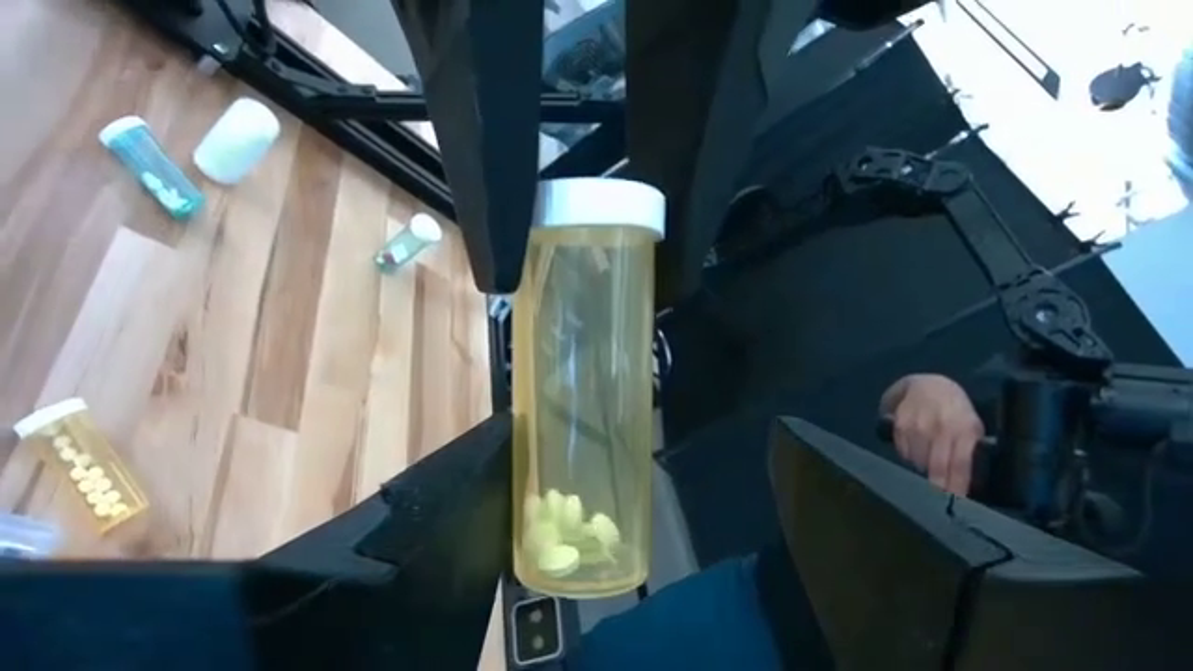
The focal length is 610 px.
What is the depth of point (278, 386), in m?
0.404
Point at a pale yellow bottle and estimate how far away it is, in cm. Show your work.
Location: (586, 289)
Opposite edges: (574, 597), (592, 178)
Size in the image = √((592 - 574)² + (597 - 178)²) = 419 px
Real size ≈ 6.7 cm
Depth = focal length × real size / size in the image = 610 × 6.7 / 419 = 9.8 cm
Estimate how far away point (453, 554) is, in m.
0.072
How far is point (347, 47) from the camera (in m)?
0.614
